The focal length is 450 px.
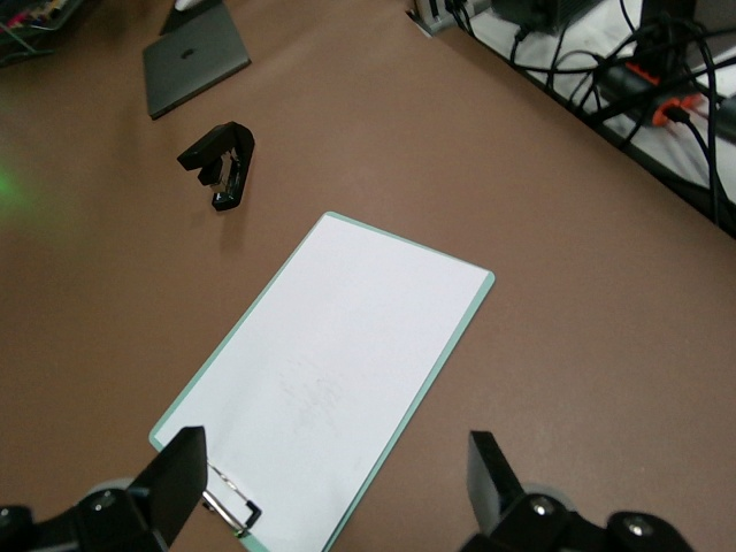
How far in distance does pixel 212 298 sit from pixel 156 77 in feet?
2.02

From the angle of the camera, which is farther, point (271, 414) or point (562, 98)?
point (562, 98)

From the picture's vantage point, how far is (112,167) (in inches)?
30.33

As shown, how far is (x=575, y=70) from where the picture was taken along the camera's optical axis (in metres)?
0.48

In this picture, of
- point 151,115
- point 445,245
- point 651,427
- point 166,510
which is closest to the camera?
point 166,510

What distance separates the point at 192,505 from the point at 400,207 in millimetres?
399

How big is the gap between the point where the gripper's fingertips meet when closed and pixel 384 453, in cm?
21.3

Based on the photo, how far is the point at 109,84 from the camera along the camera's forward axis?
981mm

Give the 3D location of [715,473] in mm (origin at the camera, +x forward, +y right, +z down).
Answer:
(285, 223, 126)

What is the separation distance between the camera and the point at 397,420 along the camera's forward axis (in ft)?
1.21

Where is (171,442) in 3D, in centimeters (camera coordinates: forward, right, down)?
(13.5, -6.1, 5.0)

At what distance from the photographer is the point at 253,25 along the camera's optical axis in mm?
892

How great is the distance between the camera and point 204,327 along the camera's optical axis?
1.638 ft

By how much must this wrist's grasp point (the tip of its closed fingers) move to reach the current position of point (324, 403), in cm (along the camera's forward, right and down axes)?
(23.5, -3.0, 5.2)

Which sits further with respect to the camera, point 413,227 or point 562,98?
point 562,98

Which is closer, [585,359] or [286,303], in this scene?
[585,359]

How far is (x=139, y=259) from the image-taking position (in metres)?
0.60

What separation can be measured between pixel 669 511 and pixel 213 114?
0.78 meters

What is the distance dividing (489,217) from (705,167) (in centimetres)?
20.1

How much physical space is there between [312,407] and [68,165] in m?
0.75

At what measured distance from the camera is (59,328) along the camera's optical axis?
0.58 m

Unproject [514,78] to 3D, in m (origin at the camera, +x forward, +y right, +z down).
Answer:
(0.552, 0.180, -0.249)

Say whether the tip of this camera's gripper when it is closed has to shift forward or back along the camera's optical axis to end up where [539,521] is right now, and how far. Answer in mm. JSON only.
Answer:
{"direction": "back", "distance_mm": 65}

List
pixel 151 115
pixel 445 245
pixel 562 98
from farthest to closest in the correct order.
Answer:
pixel 151 115 → pixel 562 98 → pixel 445 245

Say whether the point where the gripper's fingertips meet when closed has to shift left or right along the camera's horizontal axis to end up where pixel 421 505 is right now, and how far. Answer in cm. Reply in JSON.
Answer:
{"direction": "right", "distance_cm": 4.9}

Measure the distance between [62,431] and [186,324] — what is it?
6.85 inches

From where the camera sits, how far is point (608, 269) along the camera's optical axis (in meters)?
0.38
